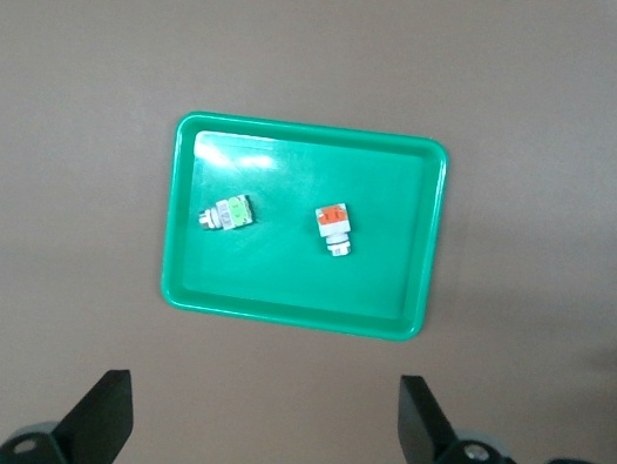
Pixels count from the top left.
Point [519, 407] from point [229, 40], distance? In cm, please. No need to be exact. Answer: 61 cm
Work out how far point [312, 329] is from the camera's viewpoint. In cm, please. No need to be exact. Answer: 60 cm
i need the depth for the tray near [298, 311]
In cm, please. No need to be exact. Answer: 60 cm
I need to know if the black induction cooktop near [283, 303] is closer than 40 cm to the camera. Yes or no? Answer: Not found
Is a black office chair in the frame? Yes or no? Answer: No
